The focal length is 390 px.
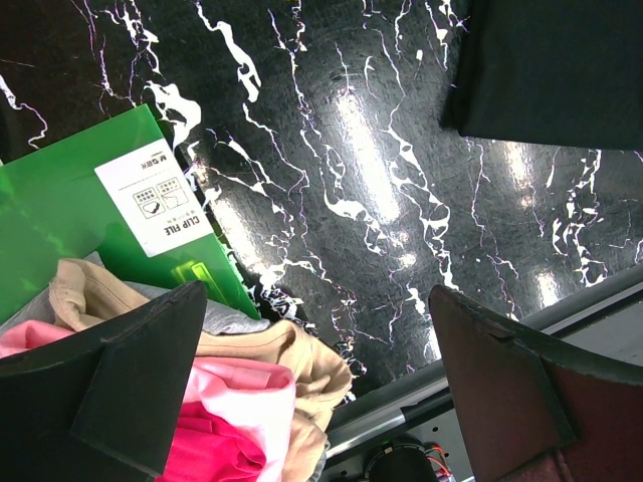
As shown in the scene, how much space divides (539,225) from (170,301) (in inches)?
12.86

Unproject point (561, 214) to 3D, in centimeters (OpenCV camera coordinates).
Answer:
(21.0, -2.7, 34.2)

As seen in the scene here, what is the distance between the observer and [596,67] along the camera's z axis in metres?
0.291

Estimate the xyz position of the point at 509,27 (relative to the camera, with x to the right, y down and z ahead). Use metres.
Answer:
(0.133, -0.155, 0.276)

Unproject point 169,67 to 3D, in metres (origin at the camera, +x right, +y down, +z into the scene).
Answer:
(-0.101, -0.116, 0.255)

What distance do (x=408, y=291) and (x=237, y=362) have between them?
15.7 cm

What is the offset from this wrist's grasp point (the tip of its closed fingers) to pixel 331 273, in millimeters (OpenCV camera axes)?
(9, 4, 173)

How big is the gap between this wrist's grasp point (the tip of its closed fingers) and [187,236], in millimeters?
163

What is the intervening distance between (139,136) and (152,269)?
9.4 centimetres

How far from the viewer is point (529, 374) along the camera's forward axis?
0.265 ft

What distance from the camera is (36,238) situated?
27.1 centimetres

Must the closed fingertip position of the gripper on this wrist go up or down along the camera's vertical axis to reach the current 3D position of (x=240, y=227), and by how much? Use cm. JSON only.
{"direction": "up", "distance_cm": 3.2}

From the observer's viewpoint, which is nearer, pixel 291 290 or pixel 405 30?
pixel 405 30

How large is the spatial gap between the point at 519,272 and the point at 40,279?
0.391 metres

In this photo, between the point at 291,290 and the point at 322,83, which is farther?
the point at 291,290

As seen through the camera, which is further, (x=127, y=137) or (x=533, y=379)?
(x=127, y=137)

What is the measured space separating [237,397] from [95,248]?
14.6 cm

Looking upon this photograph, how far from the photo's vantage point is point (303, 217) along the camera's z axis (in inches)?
11.92

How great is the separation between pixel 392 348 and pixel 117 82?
0.985 feet

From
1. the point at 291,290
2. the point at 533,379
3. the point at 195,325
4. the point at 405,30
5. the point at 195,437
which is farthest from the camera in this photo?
the point at 291,290

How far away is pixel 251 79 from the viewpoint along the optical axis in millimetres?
265

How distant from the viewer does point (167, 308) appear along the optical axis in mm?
114

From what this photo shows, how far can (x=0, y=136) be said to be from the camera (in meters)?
0.250

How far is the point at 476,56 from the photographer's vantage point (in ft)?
0.911

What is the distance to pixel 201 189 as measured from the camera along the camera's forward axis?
283mm

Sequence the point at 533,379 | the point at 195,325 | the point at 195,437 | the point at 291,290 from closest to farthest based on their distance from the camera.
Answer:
1. the point at 533,379
2. the point at 195,325
3. the point at 195,437
4. the point at 291,290

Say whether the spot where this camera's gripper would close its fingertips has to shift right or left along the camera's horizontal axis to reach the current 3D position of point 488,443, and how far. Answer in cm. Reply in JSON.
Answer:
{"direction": "right", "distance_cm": 4.5}
